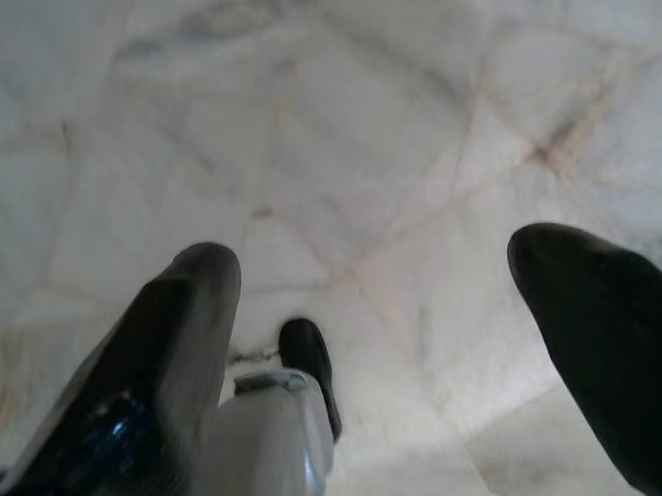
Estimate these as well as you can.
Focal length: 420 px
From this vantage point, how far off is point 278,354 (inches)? Roughly 26.2 inches
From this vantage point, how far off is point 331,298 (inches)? Roughly 26.4 inches
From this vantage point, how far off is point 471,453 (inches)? Roughly 25.2 inches
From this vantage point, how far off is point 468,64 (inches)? Roughly 27.5 inches
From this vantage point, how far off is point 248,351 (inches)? Roughly 26.3 inches
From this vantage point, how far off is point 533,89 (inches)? Roughly 27.2 inches
